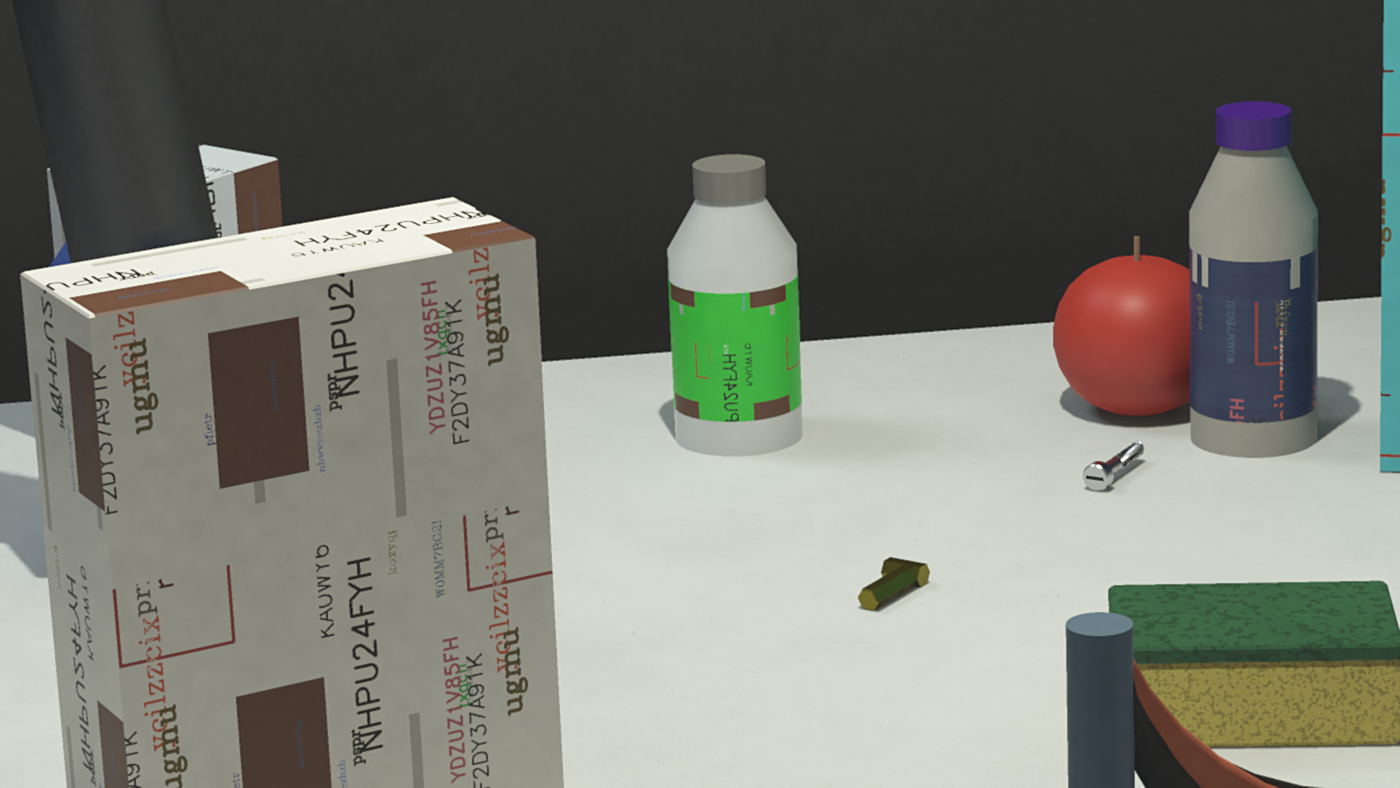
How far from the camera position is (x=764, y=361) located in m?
1.765

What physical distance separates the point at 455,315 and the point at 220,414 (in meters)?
0.082

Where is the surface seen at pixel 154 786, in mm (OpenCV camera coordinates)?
(-169, 122, 1331)

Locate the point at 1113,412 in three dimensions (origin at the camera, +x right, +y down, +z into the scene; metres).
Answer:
(0.174, 0.008, 1.802)

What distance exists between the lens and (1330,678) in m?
1.444

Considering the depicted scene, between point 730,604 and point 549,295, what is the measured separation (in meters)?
0.440

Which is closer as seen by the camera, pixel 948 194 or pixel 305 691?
pixel 305 691

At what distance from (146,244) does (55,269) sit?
0.964 feet

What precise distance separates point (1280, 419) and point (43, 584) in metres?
0.501

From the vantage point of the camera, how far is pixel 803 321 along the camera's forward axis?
2.042 metres

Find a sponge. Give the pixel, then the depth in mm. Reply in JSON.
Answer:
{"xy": [1270, 659], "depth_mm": 1443}

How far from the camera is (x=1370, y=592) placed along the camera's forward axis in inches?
58.56

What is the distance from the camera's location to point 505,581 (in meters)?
1.374

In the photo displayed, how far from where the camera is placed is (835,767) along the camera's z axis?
145.2cm

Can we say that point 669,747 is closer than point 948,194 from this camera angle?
Yes

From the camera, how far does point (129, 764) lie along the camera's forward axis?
4.347ft

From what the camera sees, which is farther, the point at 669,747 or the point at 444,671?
the point at 669,747

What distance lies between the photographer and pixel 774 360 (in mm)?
1768
